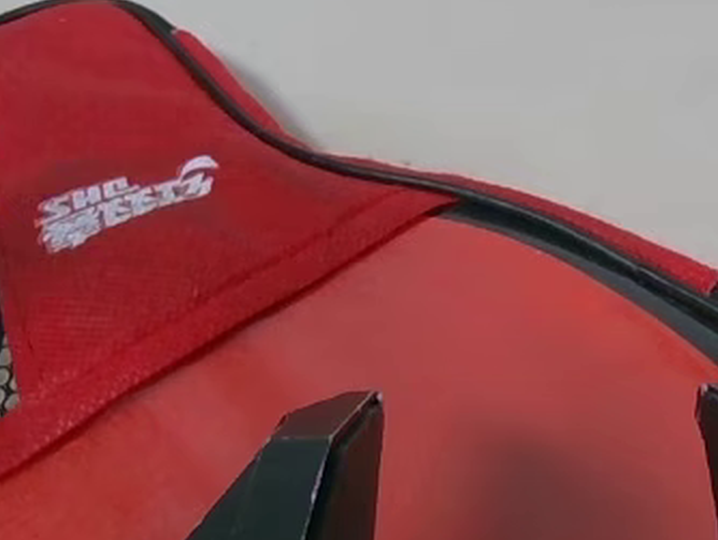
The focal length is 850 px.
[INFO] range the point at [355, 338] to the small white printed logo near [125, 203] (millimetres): 60
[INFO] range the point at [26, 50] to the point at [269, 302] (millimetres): 112
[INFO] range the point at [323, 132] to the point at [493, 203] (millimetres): 58
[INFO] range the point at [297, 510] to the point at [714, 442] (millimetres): 49
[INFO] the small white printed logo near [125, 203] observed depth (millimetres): 178
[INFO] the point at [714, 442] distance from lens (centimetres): 9
